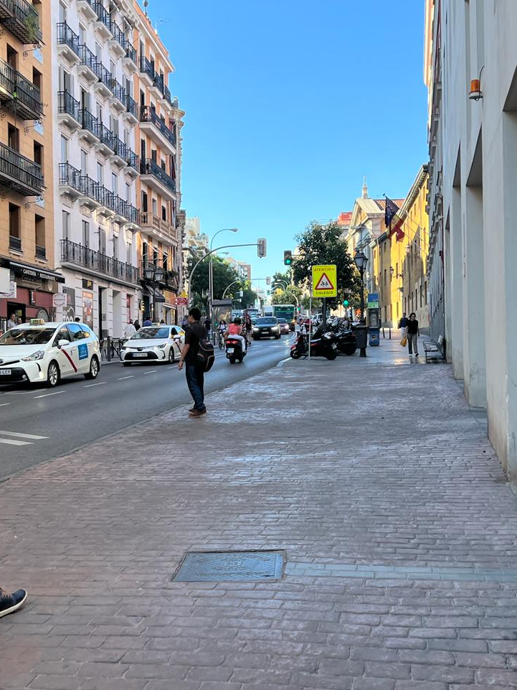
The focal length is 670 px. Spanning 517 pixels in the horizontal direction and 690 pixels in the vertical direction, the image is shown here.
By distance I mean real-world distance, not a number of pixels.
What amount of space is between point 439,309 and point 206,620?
76.2 ft

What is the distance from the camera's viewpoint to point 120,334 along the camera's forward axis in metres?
41.4

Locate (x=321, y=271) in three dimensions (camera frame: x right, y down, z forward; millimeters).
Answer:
(2131, -2495, 22680)

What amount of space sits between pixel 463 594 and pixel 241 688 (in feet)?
4.79

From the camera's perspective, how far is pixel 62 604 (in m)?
3.69

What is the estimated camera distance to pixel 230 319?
170 ft

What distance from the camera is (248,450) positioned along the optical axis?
7948 millimetres

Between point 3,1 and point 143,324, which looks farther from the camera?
point 143,324

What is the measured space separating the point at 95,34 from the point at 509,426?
126ft

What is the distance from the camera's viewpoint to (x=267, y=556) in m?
4.37

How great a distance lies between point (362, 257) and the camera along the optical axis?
2976 cm

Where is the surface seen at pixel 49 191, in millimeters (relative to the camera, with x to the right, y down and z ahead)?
(-9772, -7187, 31390)

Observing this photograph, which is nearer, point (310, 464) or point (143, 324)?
point (310, 464)

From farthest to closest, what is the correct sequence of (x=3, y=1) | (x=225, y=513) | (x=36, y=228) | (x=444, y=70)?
1. (x=36, y=228)
2. (x=3, y=1)
3. (x=444, y=70)
4. (x=225, y=513)

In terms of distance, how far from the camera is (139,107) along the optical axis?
1801 inches

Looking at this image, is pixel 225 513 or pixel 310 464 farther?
pixel 310 464

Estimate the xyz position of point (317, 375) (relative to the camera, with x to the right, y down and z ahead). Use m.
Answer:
(1.59, 0.81, 18.14)

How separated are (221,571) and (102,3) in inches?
1653

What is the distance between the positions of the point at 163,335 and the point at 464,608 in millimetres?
23376

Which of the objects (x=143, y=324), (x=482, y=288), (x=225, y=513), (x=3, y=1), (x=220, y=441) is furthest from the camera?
(x=143, y=324)

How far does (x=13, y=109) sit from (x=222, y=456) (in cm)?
2450

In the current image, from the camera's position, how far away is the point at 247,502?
18.6ft

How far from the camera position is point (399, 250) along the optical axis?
64.4 meters
